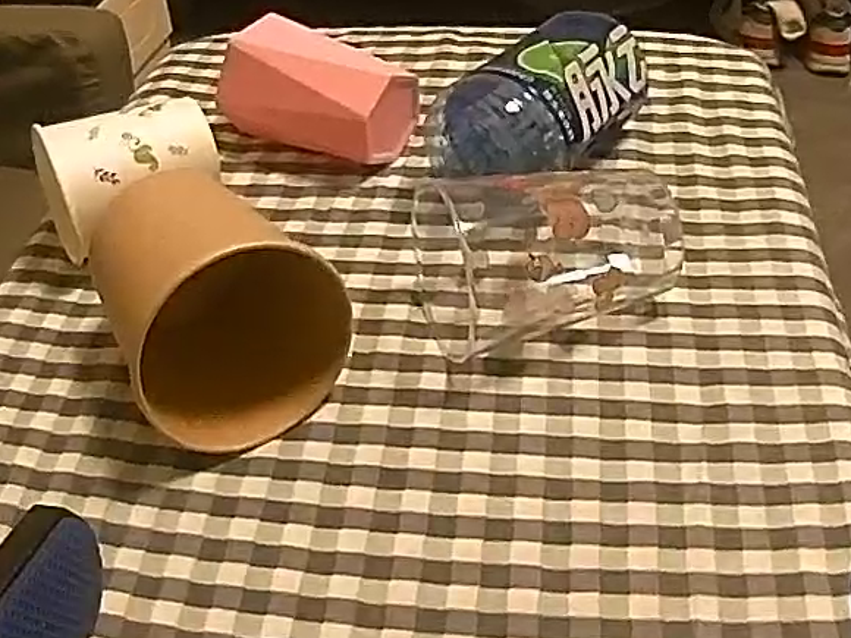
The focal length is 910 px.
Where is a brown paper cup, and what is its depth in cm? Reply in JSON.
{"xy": [232, 321], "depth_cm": 38.3}
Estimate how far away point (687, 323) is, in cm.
38.4
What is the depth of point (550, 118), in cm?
41.1
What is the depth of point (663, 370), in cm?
36.5
